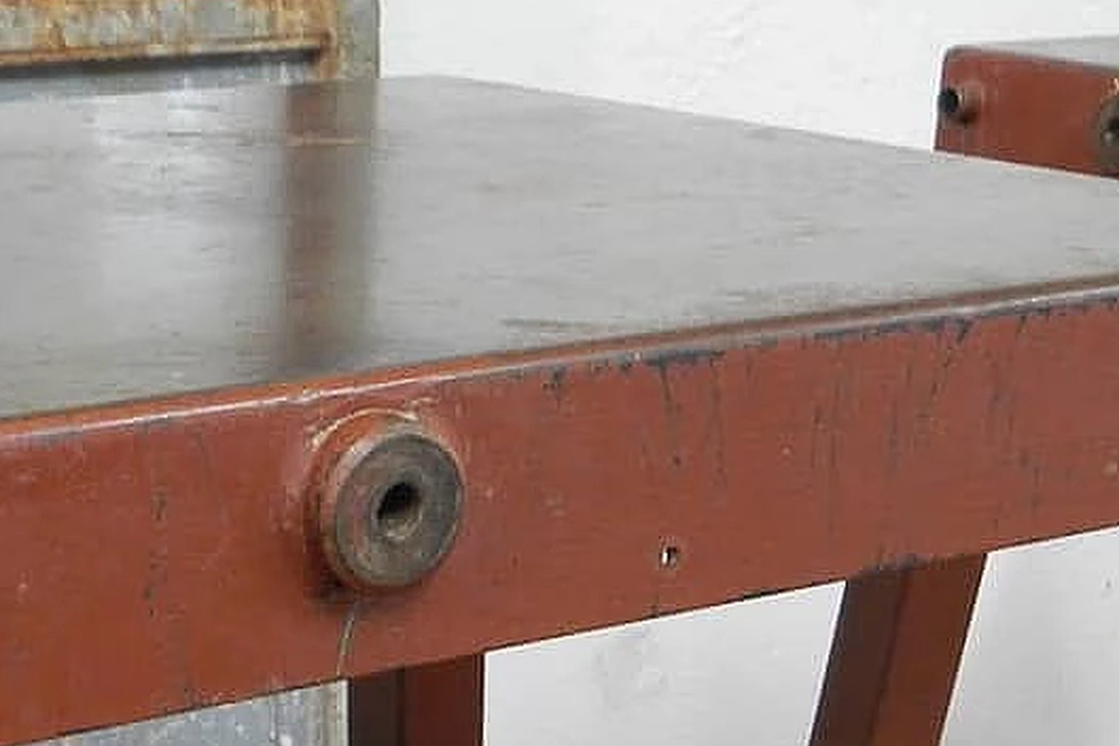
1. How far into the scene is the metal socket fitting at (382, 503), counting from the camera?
36.4 inches
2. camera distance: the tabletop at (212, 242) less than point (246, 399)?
no
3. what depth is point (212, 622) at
36.4 inches
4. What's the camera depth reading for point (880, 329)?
38.4 inches
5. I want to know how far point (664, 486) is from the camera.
38.0 inches
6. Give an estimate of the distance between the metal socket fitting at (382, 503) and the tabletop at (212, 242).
6.9 inches
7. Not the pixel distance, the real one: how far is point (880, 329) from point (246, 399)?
7.3 inches
